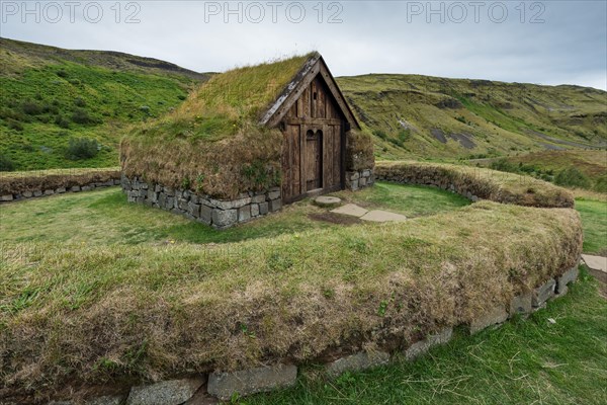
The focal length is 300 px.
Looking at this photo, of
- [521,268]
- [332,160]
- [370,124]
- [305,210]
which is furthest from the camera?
[370,124]

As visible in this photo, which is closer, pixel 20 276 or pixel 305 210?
pixel 20 276

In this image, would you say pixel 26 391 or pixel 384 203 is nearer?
pixel 26 391

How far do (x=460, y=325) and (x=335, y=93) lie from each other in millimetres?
10241

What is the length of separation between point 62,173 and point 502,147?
7900cm

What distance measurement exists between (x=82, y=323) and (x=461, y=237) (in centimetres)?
484

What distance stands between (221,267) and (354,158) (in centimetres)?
1038

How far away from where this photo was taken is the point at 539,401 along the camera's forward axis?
305cm

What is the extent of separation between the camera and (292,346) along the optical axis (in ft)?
9.87

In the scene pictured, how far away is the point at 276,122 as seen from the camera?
9688 millimetres

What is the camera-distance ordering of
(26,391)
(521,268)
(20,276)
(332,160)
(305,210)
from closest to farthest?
(26,391), (20,276), (521,268), (305,210), (332,160)

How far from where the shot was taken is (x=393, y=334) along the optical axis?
3342mm

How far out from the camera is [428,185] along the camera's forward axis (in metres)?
15.4

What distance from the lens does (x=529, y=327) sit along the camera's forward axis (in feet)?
13.8

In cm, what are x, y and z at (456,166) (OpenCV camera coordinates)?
(731, -171, 1430)

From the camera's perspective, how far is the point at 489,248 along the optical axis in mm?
4289

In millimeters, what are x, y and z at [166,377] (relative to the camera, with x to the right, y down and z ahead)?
(-1250, 1592, 2736)

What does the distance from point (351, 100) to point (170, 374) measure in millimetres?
67785

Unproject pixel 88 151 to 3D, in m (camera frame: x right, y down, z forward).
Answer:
(-17.40, -4.14, 24.28)

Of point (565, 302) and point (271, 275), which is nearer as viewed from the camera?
point (271, 275)

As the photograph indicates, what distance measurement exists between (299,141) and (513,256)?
26.4 ft

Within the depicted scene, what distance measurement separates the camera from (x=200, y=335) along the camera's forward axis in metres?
2.80

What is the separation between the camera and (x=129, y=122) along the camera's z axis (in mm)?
35750
